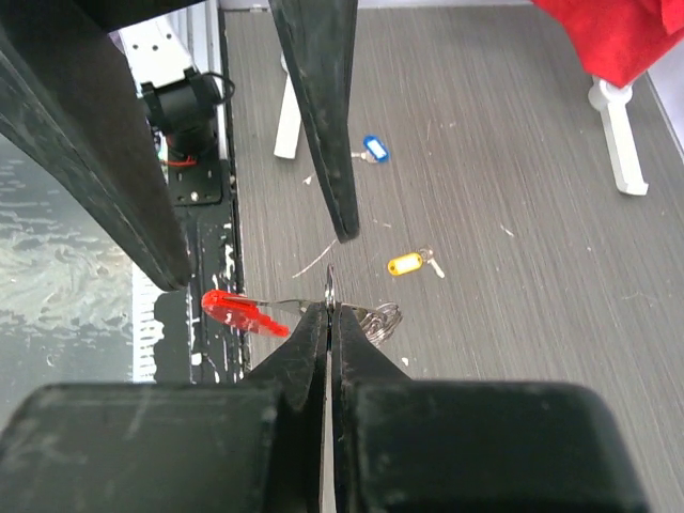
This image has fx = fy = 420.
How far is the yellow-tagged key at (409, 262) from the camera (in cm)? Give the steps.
Actual size ≈ 4.9 cm
Edges: (388, 270), (422, 258)
Size in pixels = sqrt((422 - 388)^2 + (270 - 258)^2) = 36 px
Depth = focal length * actual size / size in pixels = 420 * 4.9 / 36 = 57.2 cm
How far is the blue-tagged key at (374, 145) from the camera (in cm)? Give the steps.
Actual size ≈ 4.7 cm
Edges: (366, 136), (386, 160)
Size in pixels = sqrt((386 - 366)^2 + (160 - 136)^2) = 31 px
Depth = focal length * actual size / size in pixels = 420 * 4.7 / 31 = 63.7 cm
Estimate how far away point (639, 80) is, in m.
0.711
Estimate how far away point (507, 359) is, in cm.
54.0
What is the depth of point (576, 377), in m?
0.540
